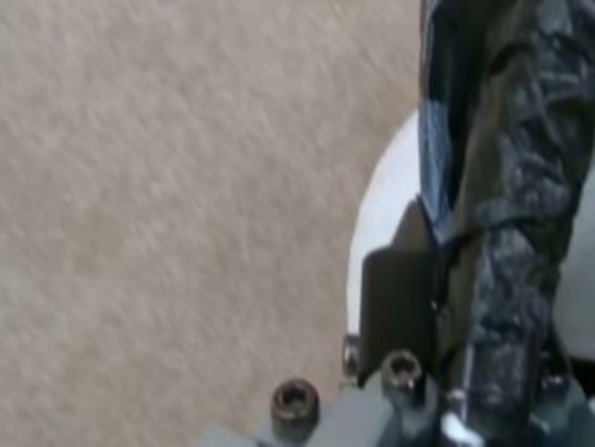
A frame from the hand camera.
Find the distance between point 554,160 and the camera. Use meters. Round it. 0.08m or so.
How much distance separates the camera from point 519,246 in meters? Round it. I'd say 0.08m.
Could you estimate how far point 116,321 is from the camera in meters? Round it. Looks like 0.40m.
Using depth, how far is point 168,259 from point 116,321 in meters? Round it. Just about 0.05m.
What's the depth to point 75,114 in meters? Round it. Approximately 0.42m.
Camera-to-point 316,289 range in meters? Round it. Somewhere near 0.43m.
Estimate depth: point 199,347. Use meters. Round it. Roughly 0.40m.
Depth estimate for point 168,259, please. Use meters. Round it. Close to 0.41m.
